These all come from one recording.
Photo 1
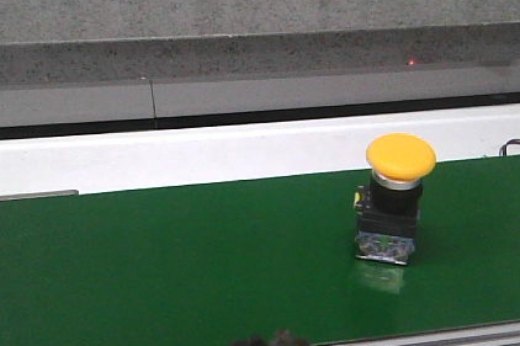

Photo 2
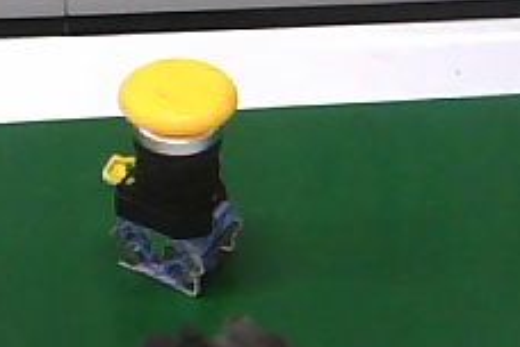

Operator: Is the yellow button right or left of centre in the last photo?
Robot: Left.
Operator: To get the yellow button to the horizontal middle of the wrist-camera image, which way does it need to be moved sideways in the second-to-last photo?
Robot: Left.
